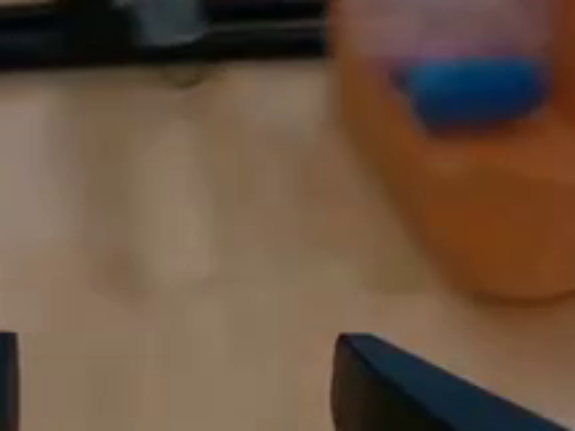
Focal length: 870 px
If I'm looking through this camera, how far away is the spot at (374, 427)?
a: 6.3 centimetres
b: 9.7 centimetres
b
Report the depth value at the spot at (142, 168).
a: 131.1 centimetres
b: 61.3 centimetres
b
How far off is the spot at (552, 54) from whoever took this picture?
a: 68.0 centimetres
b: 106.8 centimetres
a
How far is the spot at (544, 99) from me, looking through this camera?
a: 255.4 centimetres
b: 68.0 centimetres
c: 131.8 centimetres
b
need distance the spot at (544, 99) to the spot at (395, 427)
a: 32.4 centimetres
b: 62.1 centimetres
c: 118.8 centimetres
b
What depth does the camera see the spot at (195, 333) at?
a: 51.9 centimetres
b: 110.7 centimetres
a
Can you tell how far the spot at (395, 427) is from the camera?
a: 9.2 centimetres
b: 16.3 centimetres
a
